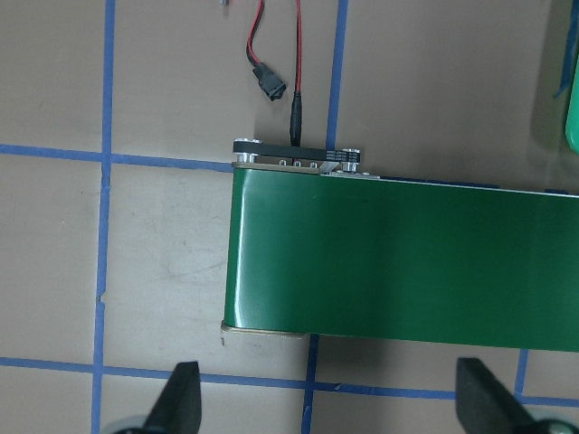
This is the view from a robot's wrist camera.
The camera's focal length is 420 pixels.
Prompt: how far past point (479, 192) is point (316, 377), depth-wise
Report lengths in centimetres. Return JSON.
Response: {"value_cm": 9.0}

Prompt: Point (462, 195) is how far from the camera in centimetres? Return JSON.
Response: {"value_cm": 38.7}

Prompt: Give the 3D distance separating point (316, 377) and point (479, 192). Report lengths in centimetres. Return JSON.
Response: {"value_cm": 26.7}

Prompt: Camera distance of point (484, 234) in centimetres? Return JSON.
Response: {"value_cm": 39.2}

